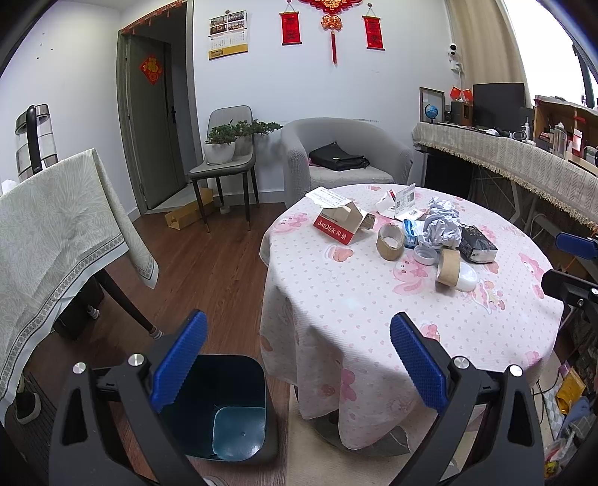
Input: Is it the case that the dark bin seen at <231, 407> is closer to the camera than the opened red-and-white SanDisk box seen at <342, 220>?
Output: no
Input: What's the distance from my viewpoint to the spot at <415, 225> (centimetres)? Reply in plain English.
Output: The spot at <415, 225> sits 29.8 cm from the camera.
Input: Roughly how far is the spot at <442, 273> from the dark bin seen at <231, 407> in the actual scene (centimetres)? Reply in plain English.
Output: The spot at <442, 273> and the dark bin seen at <231, 407> are 64.5 cm apart.
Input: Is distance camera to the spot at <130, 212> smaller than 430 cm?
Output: yes
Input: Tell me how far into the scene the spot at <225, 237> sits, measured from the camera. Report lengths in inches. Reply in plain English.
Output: Along the camera's viewing axis, the spot at <225, 237> is 56.1 in out.
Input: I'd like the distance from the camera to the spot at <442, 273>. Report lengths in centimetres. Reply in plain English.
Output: Along the camera's viewing axis, the spot at <442, 273> is 19.4 cm out.
